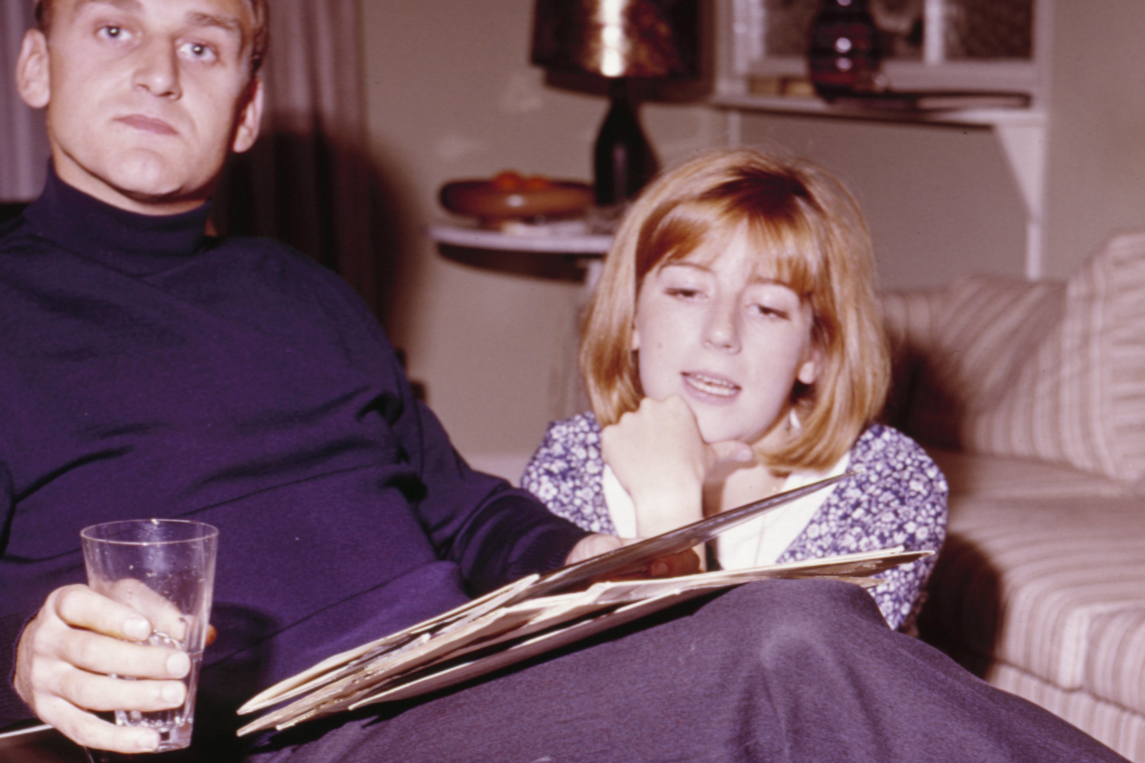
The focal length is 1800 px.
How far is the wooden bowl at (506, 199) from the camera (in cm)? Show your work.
Opposite edges: (443, 207), (592, 187)
Real size ≈ 33.7 cm
Size in pixels = √((592 - 443)² + (207 - 187)²) = 150 px
Depth = focal length × real size / size in pixels = 1800 × 33.7 / 150 = 404.4 cm
